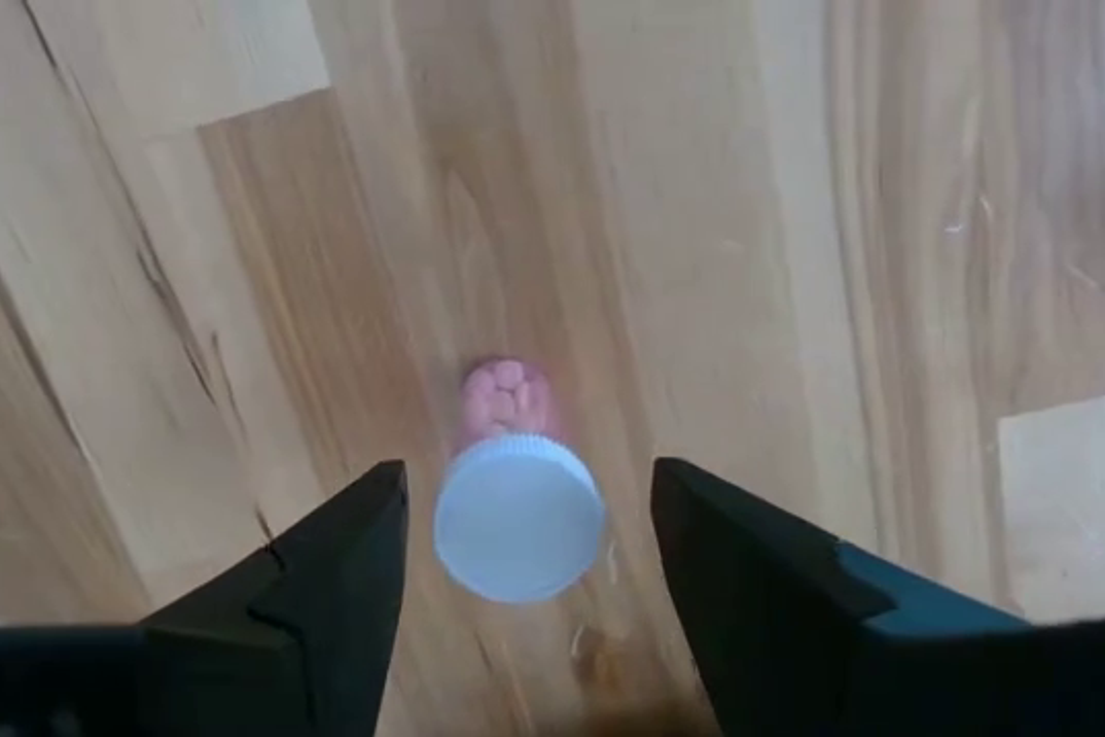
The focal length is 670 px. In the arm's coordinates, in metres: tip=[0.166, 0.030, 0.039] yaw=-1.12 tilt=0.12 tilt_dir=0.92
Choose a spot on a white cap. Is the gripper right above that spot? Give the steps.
White cap: at (517, 511)
Where the gripper would land: (543, 484)
Offset right in the image ~ -0.004 m
Offset up in the image ~ 0.000 m
Image right, in the arm's axes = (cos(yaw), sin(yaw)) = (cos(-1.12), sin(-1.12)) = (0.436, -0.900)
Image up, in the arm's axes = (-sin(yaw), cos(yaw)) = (0.900, 0.436)
Move = offset right * image right + offset up * image up = -0.004 * (0.436, -0.900) + 0.000 * (0.900, 0.436) = (-0.002, 0.004) m
Goal = tip + move = (0.166, 0.030) + (-0.002, 0.004) = (0.164, 0.034) m
Distance to move = sqrt((-0.002)**2 + 0.004**2) = 0.004 m
Lined up (within 0.02 m)? 0.004 < 0.02, so yes
